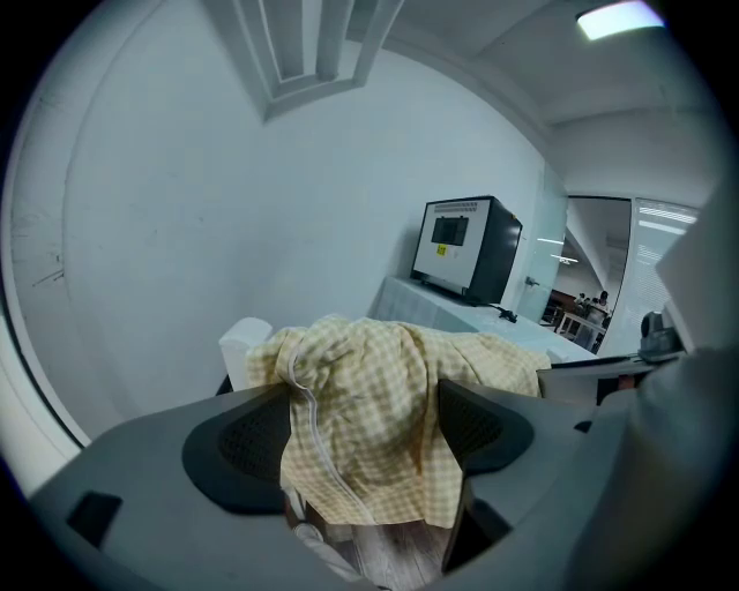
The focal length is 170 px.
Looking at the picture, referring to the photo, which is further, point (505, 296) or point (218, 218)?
point (505, 296)

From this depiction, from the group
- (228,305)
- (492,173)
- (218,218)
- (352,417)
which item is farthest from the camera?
(492,173)

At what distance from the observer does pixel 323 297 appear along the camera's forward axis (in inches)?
43.01

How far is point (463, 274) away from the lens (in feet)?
2.340

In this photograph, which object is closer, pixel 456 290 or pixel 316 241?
pixel 456 290

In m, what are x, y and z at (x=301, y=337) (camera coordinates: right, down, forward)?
(-0.031, 0.019, 0.078)

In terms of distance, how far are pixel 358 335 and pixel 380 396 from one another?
0.033 meters

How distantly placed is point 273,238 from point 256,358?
104.2 cm

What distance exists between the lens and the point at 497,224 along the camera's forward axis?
623 mm

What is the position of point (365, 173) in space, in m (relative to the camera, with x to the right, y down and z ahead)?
(-0.018, -0.742, 0.913)

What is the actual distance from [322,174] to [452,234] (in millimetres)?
785

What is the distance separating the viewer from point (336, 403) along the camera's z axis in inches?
3.05

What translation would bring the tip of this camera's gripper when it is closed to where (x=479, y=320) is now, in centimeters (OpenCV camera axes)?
(38.7, 2.7, 44.6)

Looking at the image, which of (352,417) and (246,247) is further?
(246,247)

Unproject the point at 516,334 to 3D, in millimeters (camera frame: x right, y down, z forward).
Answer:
(512, 127, 490)

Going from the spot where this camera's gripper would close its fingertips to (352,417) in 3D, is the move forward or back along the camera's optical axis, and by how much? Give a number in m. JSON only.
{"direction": "back", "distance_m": 0.033}

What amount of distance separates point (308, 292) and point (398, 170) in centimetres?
96.1

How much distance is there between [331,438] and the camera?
0.076 meters

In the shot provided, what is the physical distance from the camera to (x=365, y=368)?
0.084 meters

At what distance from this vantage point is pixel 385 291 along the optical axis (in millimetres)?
1119

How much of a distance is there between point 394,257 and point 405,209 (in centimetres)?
32.4

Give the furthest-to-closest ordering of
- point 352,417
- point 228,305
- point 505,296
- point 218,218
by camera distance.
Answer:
point 505,296, point 228,305, point 218,218, point 352,417

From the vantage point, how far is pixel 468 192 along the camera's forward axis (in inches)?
42.20

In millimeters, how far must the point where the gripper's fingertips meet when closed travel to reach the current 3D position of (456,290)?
774

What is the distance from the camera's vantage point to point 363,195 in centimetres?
95.3

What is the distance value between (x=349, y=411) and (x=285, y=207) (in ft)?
3.567

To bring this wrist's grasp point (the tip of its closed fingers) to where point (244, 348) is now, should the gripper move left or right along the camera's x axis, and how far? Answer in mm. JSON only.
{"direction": "left", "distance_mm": 77}
